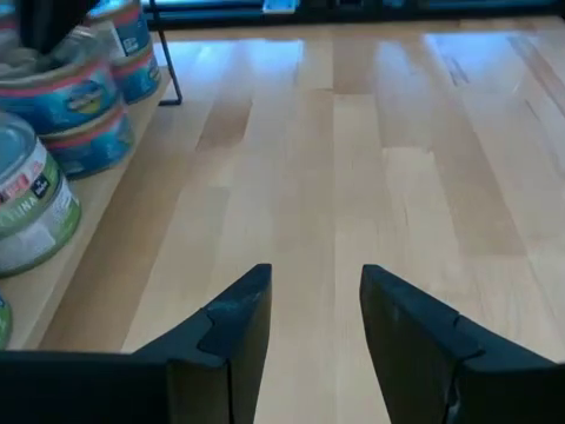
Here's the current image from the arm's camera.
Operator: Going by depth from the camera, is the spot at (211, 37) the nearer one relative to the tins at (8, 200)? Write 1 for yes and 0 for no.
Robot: 0
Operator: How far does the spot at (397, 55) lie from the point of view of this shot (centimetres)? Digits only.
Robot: 48.4
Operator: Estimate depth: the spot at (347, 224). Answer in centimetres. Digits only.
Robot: 30.5
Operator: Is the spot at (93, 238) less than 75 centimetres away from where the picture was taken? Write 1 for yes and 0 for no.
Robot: 1
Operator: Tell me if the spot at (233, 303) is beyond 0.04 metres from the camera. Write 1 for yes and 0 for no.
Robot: 1
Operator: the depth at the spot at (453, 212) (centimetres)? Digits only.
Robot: 30.5
